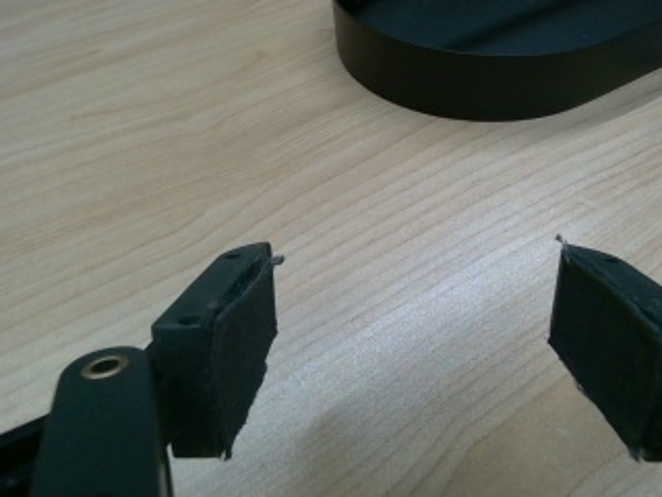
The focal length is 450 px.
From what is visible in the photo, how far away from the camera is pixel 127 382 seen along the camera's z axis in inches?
2.51

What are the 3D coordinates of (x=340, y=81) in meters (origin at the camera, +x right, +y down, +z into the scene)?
(0.005, -0.081, 0.218)

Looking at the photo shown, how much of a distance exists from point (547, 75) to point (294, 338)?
0.469ft

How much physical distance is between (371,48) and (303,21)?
0.082 metres

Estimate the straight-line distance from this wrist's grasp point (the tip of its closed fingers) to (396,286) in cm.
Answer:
3.4

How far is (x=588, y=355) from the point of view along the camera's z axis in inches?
3.19

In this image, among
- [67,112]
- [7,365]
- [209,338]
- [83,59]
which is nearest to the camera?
[209,338]

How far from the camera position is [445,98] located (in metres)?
0.187

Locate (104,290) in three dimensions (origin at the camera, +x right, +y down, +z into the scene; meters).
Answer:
(-0.076, 0.014, 0.159)

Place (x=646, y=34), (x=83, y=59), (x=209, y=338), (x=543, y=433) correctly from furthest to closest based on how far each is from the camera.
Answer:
(x=83, y=59)
(x=646, y=34)
(x=543, y=433)
(x=209, y=338)

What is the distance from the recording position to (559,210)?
156 millimetres

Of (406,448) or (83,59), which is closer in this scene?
(406,448)

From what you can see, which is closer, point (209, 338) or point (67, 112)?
point (209, 338)

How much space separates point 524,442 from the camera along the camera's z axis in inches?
4.43

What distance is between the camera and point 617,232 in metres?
0.147

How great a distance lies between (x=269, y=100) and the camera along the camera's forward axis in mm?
215

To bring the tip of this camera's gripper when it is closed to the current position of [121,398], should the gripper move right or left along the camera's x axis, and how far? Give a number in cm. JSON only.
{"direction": "left", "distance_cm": 4.7}

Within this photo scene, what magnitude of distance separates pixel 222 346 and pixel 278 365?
65 mm

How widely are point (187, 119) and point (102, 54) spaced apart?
87mm

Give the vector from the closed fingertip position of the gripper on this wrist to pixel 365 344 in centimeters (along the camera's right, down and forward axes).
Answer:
(-1.0, 2.1, 2.3)

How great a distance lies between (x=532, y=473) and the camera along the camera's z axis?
10.8 cm

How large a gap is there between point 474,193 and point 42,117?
0.205 metres

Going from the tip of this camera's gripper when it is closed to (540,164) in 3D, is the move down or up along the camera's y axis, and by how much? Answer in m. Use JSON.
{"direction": "up", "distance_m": 0.041}

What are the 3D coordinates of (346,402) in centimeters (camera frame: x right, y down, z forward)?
(0.5, 4.3, 12.6)

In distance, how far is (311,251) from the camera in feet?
0.521

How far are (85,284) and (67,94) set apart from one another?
0.413 feet
